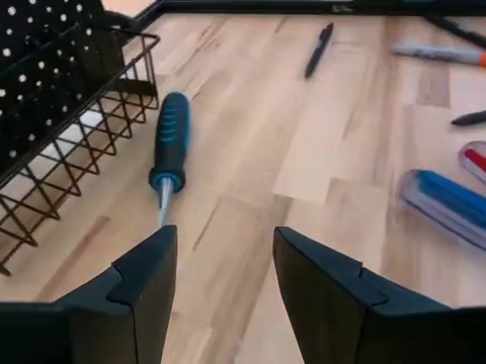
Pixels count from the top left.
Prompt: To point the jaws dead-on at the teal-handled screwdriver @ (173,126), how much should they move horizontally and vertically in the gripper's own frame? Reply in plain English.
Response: Along its own axes, the gripper should go toward the teal-handled screwdriver @ (173,126) by 3.2 centimetres left and 0.1 centimetres up.

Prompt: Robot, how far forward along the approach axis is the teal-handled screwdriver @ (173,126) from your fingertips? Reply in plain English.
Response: The along-axis distance from the fingertips to the teal-handled screwdriver @ (173,126) works out to 21.5 centimetres.

